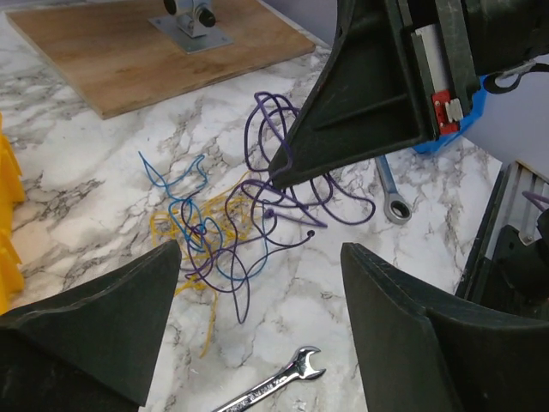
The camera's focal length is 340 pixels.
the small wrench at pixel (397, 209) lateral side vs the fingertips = right
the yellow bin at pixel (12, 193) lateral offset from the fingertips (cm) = left: 23
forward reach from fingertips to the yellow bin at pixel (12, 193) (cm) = 12
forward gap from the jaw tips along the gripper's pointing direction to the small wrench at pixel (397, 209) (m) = 0.21
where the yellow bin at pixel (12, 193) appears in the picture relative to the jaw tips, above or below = above
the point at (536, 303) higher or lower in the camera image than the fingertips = lower
